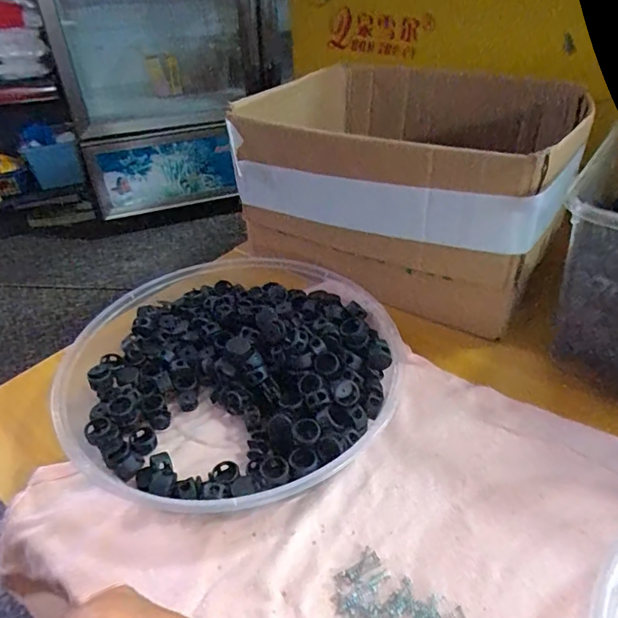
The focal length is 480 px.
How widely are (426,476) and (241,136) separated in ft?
1.033

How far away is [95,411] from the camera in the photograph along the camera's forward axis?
0.326 meters

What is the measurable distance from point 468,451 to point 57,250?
164.6 cm

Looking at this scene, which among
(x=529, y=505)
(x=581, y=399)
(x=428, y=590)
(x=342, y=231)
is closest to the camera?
(x=428, y=590)

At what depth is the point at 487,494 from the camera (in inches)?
11.22

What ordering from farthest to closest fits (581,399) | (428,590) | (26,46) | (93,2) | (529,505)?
(93,2), (26,46), (581,399), (529,505), (428,590)

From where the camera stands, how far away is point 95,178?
150.3 cm

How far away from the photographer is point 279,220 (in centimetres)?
44.8

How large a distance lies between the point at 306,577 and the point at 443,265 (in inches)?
9.52

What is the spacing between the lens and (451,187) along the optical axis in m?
0.333

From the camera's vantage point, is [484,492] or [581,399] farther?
[581,399]

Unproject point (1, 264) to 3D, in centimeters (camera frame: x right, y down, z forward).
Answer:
(-100.5, -14.6, 156.4)

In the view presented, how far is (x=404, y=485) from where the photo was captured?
29.2 centimetres

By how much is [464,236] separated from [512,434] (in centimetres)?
14.2

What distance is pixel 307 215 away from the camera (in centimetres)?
42.2

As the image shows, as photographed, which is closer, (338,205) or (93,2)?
(338,205)

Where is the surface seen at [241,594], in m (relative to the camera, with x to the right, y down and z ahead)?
(-0.035, 0.148, 0.248)

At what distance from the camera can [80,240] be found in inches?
64.67

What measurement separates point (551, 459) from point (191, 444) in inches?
9.22

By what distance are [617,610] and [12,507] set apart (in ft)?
1.093

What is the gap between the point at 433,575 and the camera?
9.85 inches

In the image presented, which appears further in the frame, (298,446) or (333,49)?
(333,49)

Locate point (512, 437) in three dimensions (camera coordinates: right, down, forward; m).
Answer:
(0.134, 0.084, 0.314)
